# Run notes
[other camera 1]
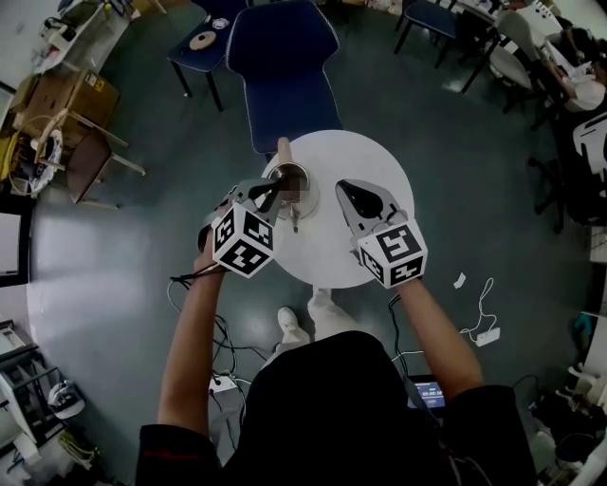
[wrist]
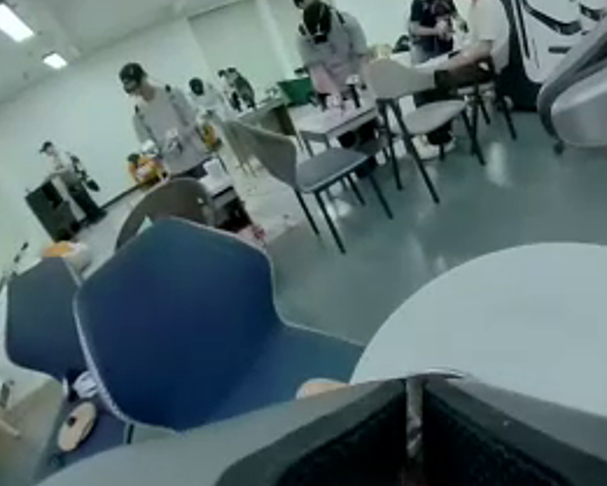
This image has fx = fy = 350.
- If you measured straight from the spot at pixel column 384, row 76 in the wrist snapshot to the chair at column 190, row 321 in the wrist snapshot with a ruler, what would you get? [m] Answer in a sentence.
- The 3D distance between the spot at pixel column 384, row 76 in the wrist snapshot and the chair at column 190, row 321 in the wrist snapshot comes to 2.02 m.
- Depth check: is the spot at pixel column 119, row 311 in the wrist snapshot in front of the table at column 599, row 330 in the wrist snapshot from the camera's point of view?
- No.
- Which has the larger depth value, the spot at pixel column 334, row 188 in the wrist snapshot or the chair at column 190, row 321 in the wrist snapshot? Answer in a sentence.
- Comparing the spot at pixel column 334, row 188 in the wrist snapshot with the chair at column 190, row 321 in the wrist snapshot, the object at greater depth is the spot at pixel column 334, row 188 in the wrist snapshot.
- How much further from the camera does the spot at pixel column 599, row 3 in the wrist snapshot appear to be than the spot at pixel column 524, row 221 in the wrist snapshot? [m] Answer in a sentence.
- Measured from the camera, the spot at pixel column 599, row 3 in the wrist snapshot sits behind the spot at pixel column 524, row 221 in the wrist snapshot by 0.56 m.
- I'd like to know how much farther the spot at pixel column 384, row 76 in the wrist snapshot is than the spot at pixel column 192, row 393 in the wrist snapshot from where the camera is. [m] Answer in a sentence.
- Depth-wise, the spot at pixel column 384, row 76 in the wrist snapshot exceeds the spot at pixel column 192, row 393 in the wrist snapshot by 1.33 m.
